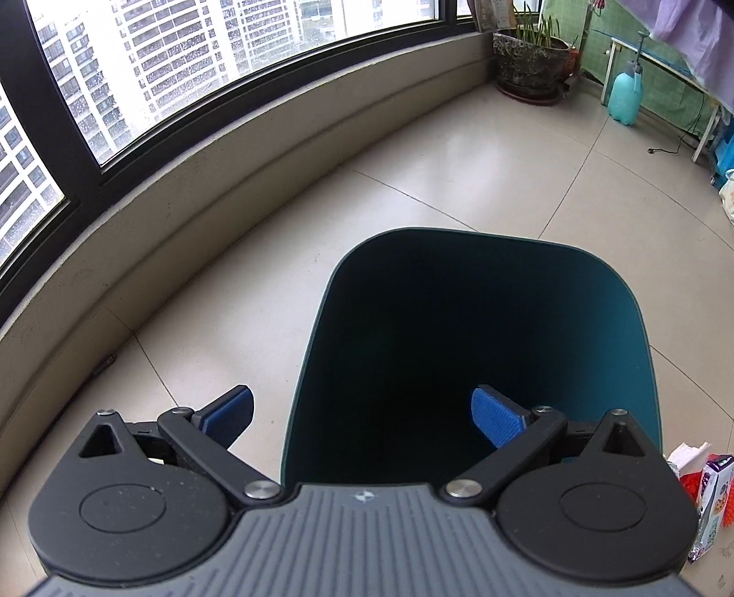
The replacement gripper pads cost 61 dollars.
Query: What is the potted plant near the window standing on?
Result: The potted plant is standing on a saucer on the floor.
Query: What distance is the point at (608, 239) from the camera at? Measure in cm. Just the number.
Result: 58.5
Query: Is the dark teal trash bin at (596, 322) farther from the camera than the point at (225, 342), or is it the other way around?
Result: point at (225, 342)
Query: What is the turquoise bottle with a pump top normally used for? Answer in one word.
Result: Spraying
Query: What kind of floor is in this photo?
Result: Pale, shiny floor tiles
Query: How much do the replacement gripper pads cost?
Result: The replacement gripper pads cost 61 dollars.
